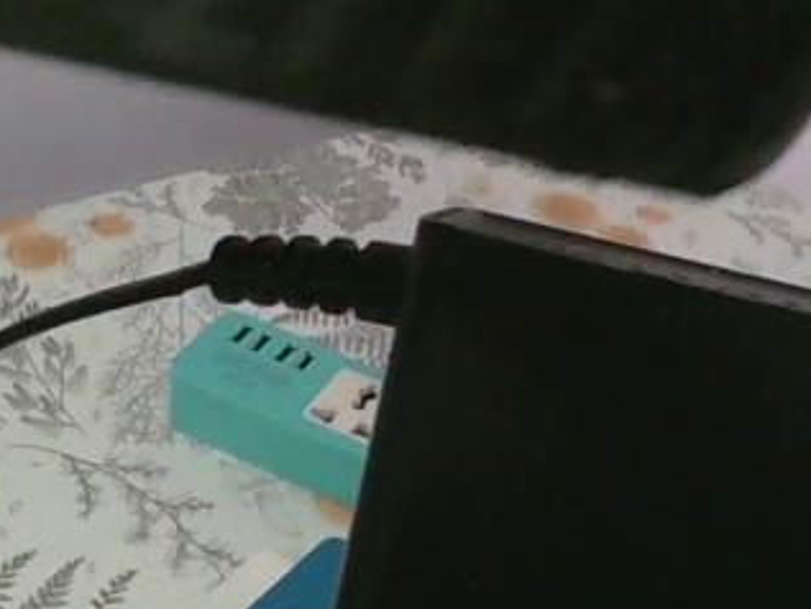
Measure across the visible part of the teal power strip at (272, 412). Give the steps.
True size ~ 5.6 cm
Edges: (251, 462), (303, 340)
Apparent size = sqrt((303 - 251)**2 + (462 - 340)**2) = 133 px
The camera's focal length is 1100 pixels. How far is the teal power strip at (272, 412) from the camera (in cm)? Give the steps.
Depth = focal length * true size / apparent size = 1100 * 5.6 / 133 = 46.3 cm
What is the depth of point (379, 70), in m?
0.035
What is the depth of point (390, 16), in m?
0.034
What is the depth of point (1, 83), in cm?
57.2
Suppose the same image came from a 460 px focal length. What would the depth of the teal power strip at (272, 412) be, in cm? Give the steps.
Depth = focal length * true size / apparent size = 460 * 5.6 / 133 = 19.4 cm
